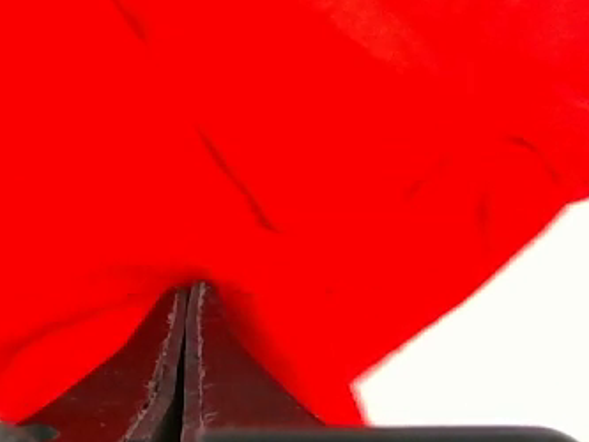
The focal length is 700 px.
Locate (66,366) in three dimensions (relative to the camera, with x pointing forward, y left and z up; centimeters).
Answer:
(16.3, 5.5, -3.5)

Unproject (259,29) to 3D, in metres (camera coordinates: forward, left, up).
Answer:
(0.158, 0.008, 0.043)

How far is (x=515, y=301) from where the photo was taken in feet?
0.642

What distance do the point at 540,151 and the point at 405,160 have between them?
0.031 m

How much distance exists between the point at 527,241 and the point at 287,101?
7.0cm

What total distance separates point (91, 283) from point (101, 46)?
2.16 inches

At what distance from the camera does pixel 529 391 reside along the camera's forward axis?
0.661ft

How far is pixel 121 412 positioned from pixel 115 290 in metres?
0.083

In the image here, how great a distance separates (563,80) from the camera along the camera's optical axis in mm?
169

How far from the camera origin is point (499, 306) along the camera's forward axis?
19.6 centimetres

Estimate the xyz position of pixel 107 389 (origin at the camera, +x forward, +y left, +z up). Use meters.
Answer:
(0.088, 0.024, -0.022)

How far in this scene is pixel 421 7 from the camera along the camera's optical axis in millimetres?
162

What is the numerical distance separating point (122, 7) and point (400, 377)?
0.122 metres

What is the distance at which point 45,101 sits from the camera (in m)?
0.155

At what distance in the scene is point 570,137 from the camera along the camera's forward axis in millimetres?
167

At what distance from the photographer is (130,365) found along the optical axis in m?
0.098

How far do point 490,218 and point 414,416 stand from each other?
63 millimetres

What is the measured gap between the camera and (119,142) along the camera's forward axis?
157 mm
